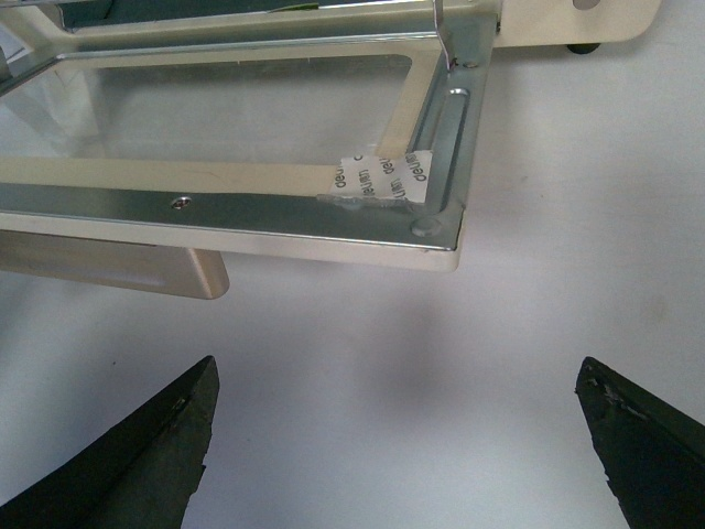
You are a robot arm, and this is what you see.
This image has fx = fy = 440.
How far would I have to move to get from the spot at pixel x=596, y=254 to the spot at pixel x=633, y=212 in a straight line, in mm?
27 mm
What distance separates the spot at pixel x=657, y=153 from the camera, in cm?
20 cm
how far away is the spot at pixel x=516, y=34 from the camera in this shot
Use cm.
20 cm
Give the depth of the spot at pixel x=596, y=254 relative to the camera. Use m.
0.19 m
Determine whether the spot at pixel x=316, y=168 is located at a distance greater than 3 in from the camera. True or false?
true
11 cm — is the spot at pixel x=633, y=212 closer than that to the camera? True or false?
false
